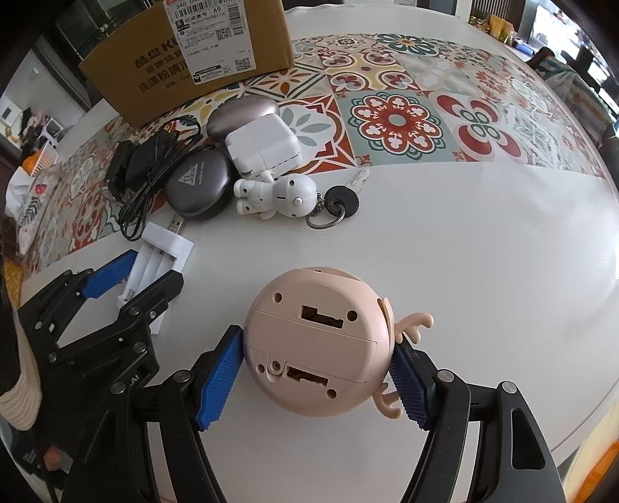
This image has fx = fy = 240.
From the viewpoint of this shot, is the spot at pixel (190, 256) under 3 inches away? No.
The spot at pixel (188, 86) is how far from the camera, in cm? Approx. 19.2 centimetres.
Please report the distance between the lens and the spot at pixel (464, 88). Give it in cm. Approx. 17.2 centimetres.
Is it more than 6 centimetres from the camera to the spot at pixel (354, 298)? Yes.
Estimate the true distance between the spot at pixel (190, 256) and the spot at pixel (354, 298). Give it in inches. Approx. 4.9 inches.
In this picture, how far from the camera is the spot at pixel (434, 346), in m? Approx. 0.121 metres.
